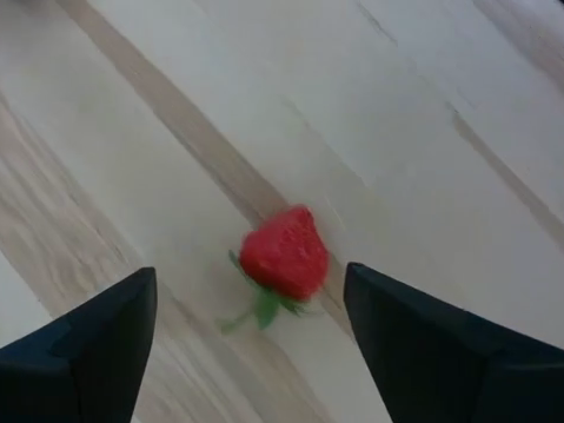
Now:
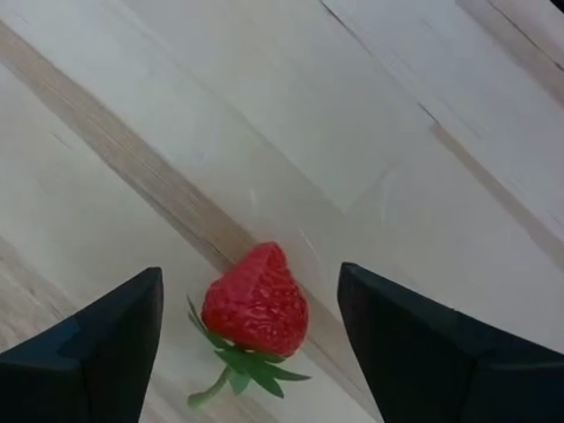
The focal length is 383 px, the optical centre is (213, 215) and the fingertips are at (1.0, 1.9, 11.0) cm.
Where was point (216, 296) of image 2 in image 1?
[251, 242]
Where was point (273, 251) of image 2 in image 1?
[303, 213]
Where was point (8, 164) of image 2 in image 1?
[93, 127]
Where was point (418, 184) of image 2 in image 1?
[437, 170]
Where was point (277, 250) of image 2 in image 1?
[306, 212]
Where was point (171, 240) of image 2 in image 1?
[217, 199]
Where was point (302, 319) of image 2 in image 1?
[321, 269]
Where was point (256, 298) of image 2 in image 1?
[283, 247]
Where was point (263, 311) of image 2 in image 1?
[288, 258]
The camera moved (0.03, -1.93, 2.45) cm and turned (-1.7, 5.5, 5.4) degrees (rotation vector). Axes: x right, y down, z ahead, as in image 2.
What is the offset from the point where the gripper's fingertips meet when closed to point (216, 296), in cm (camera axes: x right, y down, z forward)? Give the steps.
In image 1: (251, 242)
Lens distortion: small
Corrected for the turn = (251, 242) rotated by (1.7, -5.5, -5.4) degrees = (216, 229)
Parallax in y = 229 - 296 = -67 px
Pixels from centre = 229 - 215 = 14 px
Depth = (focal length * move down - pixels from centre * move ahead) / parallax = (383 * (-1.93) - 14 * 2.45) / (-67) = (-739.19 - 34.3) / (-67) = -773.49 / (-67) = 11.5 cm
Right of the camera = (x - centre x) * depth / focal length = (216 - 213) * 11.5 / 383 = 0.1 cm
Down from the camera = (y - centre y) * depth / focal length = (296 - 215) * 11.5 / 383 = 2.4 cm
Offset = (right, down, depth) - fingertips = (0.1, 2.4, 11.5) - (1.0, 1.9, 11.0) = (-0.9, 0.5, 0.5) cm
Between the fingers? yes
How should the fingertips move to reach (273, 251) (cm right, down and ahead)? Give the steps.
In image 1: (303, 213)
Lens distortion: small
Corrected for the turn = (303, 213) rotated by (1.7, -5.5, -5.4) degrees = (264, 195)
Parallax in y = 195 - 251 = -56 px
Pixels from centre = 195 - 215 = -20 px
Depth = (focal length * move down - pixels from centre * move ahead) / parallax = (383 * (-1.93) - (-20) * 2.45) / (-56) = (-739.19 - (-49)) / (-56) = -690.19 / (-56) = 12.3 cm
Right of the camera = (x - centre x) * depth / focal length = (273 - 213) * 12.3 / 383 = 1.9 cm
Down from the camera = (y - centre y) * depth / focal length = (251 - 215) * 12.3 / 383 = 1.2 cm
Offset = (right, down, depth) - fingertips = (1.9, 1.2, 12.3) - (1.0, 1.9, 11.0) = (0.9, -0.7, 1.3) cm
Between the fingers? no
